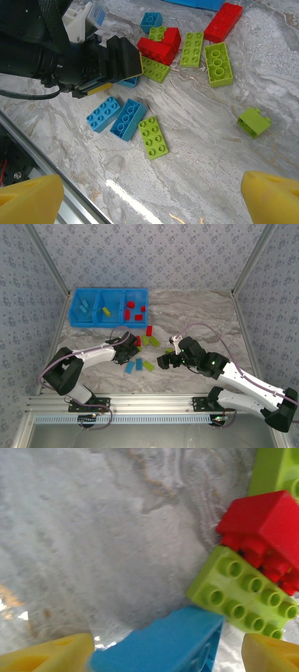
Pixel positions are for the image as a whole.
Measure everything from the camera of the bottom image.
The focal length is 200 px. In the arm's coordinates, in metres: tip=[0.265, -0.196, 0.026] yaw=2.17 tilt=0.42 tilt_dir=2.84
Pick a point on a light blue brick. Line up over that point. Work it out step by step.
Light blue brick: pixel (162, 656)
Where the gripper would land: (167, 644)
Gap right in the picture ~ -0.009 m
Gap up in the picture ~ 0.011 m (measured in the arm's xy plane; from this camera angle, the point appears below the landing spot)
Picture right, in the arm's axes = (cos(yaw), sin(yaw)) = (cos(2.17), sin(2.17)) = (-0.564, 0.826)
Picture up, in the arm's axes = (-sin(yaw), cos(yaw)) = (-0.826, -0.564)
Move = gap right * picture right + gap up * picture up = -0.009 * (-0.564, 0.826) + 0.011 * (-0.826, -0.564) = (-0.004, -0.014) m
Target = tip + move = (0.265, -0.196) + (-0.004, -0.014) = (0.261, -0.210) m
Length of the move = sqrt((-0.004)**2 + (-0.014)**2) = 0.015 m
Lined up before the move (within 0.02 m)? 0.015 < 0.02, so yes
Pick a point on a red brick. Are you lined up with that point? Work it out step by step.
Red brick: pixel (278, 529)
Where the gripper would land: (167, 644)
Gap right in the picture ~ 0.038 m
Gap up in the picture ~ 0.053 m
Picture right, in the arm's axes = (cos(yaw), sin(yaw)) = (cos(2.17), sin(2.17)) = (-0.564, 0.826)
Picture up, in the arm's axes = (-sin(yaw), cos(yaw)) = (-0.826, -0.564)
Move = gap right * picture right + gap up * picture up = 0.038 * (-0.564, 0.826) + 0.053 * (-0.826, -0.564) = (-0.065, 0.001) m
Target = tip + move = (0.265, -0.196) + (-0.065, 0.001) = (0.200, -0.195) m
Length of the move = sqrt((-0.065)**2 + 0.001**2) = 0.065 m
Lined up (within 0.02 m)? 0.065 >= 0.02, so no
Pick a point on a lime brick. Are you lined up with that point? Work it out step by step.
Lime brick: pixel (243, 595)
Where the gripper would land: (167, 644)
Gap right in the picture ~ 0.043 m
Gap up in the picture ~ 0.019 m
Picture right, in the arm's axes = (cos(yaw), sin(yaw)) = (cos(2.17), sin(2.17)) = (-0.564, 0.826)
Picture up, in the arm's axes = (-sin(yaw), cos(yaw)) = (-0.826, -0.564)
Move = gap right * picture right + gap up * picture up = 0.043 * (-0.564, 0.826) + 0.019 * (-0.826, -0.564) = (-0.040, 0.025) m
Target = tip + move = (0.265, -0.196) + (-0.040, 0.025) = (0.225, -0.171) m
Length of the move = sqrt((-0.040)**2 + 0.025**2) = 0.047 m
Lined up (within 0.02 m)? 0.047 >= 0.02, so no
